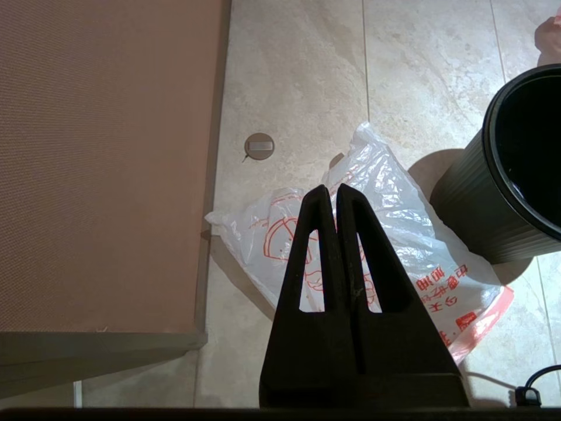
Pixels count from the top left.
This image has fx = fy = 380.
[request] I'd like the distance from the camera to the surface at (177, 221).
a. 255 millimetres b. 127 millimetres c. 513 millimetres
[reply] c
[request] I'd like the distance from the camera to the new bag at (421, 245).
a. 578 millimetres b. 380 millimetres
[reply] a
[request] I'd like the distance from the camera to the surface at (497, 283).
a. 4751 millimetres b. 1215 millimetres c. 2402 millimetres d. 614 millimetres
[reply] d
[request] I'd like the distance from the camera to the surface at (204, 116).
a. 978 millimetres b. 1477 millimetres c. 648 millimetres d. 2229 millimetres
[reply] c
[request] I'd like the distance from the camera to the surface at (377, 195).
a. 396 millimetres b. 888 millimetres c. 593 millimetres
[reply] c
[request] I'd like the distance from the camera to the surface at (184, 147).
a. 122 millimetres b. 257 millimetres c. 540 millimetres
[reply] c
